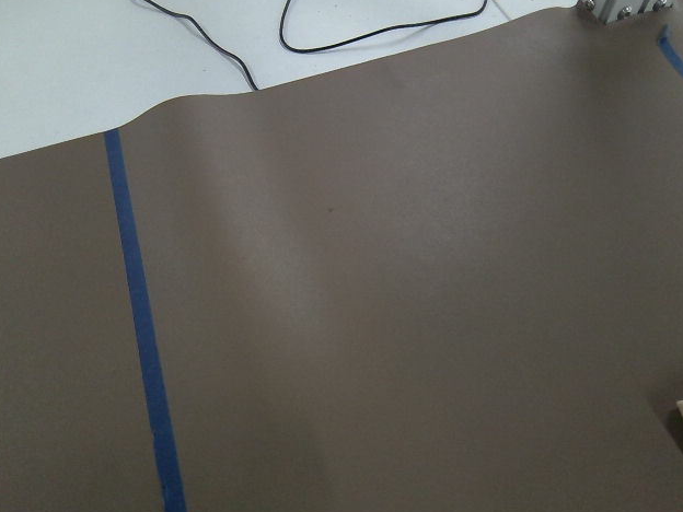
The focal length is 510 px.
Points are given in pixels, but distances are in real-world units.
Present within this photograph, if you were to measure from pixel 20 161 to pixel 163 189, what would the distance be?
4.12 inches

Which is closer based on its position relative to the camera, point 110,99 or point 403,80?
point 403,80

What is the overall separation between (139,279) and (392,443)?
16.7 centimetres

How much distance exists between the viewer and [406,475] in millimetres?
235

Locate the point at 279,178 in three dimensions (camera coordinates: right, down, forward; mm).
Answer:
(-40, -49, 326)

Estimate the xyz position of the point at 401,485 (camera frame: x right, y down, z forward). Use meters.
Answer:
(0.027, 0.105, 0.232)

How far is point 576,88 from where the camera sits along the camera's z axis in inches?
14.14

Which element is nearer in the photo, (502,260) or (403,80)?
(502,260)

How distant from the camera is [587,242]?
295 mm

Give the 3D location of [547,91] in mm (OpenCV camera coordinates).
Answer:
(145, -116, 358)

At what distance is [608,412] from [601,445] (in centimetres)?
1.7

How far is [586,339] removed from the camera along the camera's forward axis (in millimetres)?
265

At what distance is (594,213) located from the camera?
30.5 centimetres

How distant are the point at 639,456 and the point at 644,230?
0.430 feet

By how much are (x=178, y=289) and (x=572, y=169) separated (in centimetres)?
25.2

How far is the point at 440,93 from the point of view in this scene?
36.0cm

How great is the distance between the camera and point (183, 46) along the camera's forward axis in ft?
1.826

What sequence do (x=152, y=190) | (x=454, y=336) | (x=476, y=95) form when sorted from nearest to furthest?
(x=454, y=336)
(x=152, y=190)
(x=476, y=95)

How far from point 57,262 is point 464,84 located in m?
0.291

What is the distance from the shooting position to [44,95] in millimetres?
522

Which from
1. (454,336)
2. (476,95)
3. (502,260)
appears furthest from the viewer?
(476,95)

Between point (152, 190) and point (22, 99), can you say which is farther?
point (22, 99)

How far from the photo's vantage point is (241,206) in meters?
0.316
